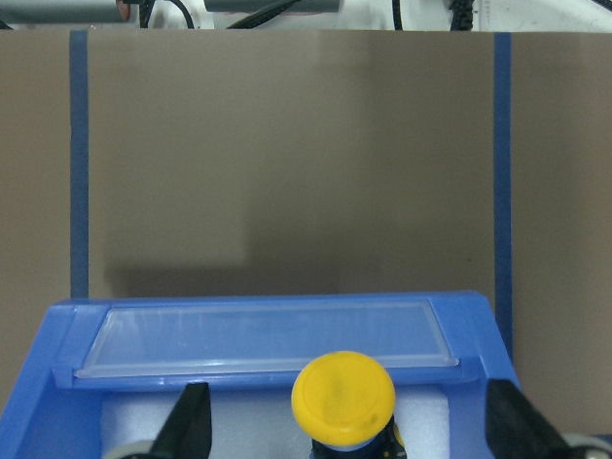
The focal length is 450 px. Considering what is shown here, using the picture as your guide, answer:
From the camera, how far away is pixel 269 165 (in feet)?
0.843

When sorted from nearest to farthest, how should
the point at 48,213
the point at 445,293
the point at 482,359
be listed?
the point at 482,359 < the point at 445,293 < the point at 48,213

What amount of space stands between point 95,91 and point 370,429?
0.226 metres

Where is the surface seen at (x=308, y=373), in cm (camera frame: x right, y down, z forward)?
(0.1, 5.6, 17.3)

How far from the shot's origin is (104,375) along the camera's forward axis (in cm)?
18.4

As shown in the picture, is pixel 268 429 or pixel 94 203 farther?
pixel 94 203

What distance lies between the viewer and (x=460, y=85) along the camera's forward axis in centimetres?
26.1

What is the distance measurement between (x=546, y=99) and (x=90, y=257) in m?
0.276

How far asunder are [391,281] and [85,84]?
206 mm

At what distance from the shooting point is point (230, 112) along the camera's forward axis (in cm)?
25.7

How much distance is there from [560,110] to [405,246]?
0.399 feet

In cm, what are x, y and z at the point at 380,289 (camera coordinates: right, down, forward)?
(4.3, 3.4, 25.7)

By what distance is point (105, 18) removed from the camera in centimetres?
30.6

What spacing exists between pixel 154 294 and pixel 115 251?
0.106 feet

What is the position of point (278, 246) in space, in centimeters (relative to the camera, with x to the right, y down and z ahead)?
(-1.5, 1.0, 25.6)

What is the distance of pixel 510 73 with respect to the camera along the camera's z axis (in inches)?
10.30

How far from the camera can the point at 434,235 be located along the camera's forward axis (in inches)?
10.17

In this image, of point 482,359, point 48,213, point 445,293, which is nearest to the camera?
point 482,359

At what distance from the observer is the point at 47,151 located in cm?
25.4

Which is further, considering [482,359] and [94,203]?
[94,203]

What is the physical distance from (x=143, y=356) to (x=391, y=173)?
0.161 metres

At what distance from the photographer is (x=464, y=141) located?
0.853 ft
